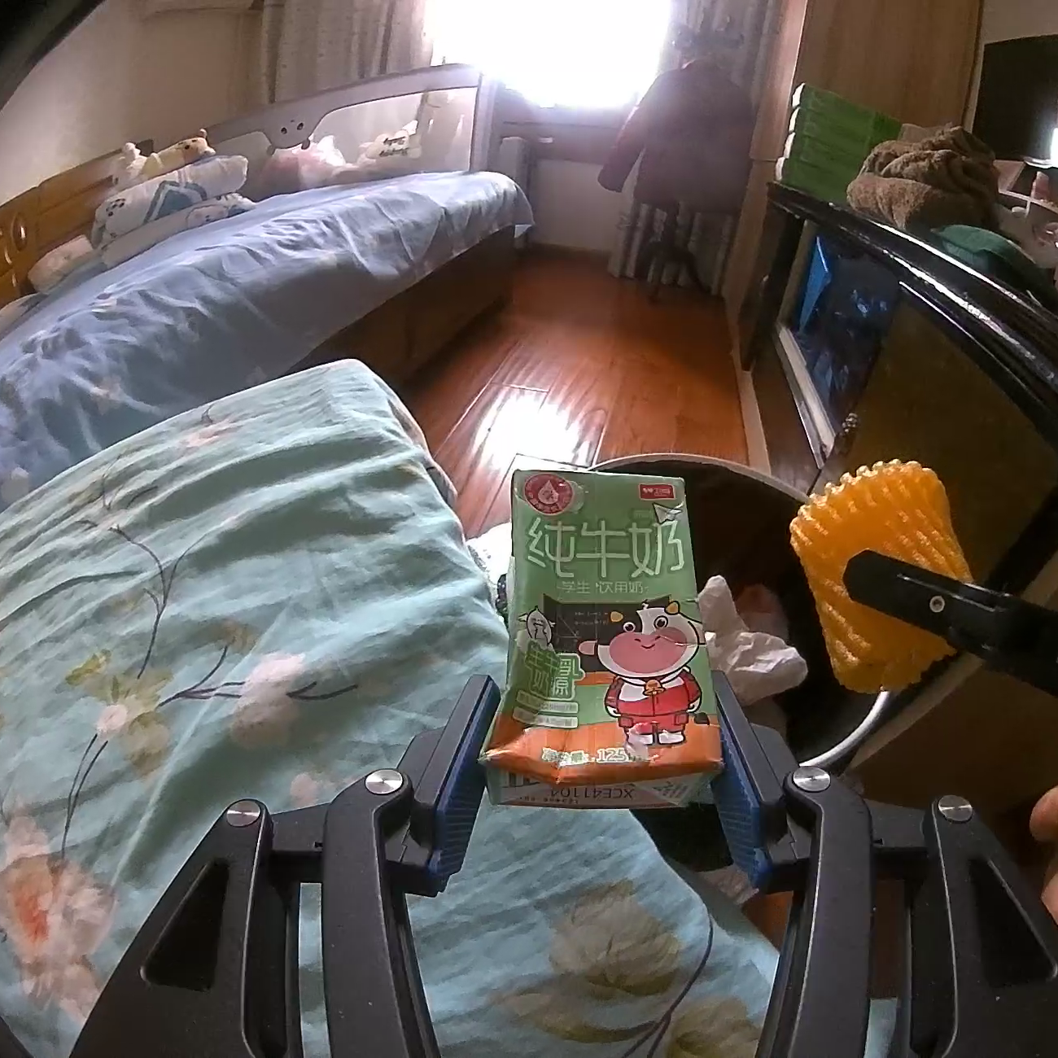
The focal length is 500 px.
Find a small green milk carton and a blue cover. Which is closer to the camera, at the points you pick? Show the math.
Small green milk carton: at (605, 718), depth ≈ 9.7 cm
Blue cover: at (230, 303), depth ≈ 45.7 cm
Compare the depths: 9.7 < 45.7
Closer to the camera: small green milk carton
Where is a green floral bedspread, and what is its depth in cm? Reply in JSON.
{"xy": [244, 601], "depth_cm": 17.4}
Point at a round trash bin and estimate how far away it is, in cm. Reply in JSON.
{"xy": [741, 512], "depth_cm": 30.8}
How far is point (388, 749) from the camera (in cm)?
14.7
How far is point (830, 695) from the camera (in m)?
0.253
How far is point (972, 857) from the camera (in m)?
0.050
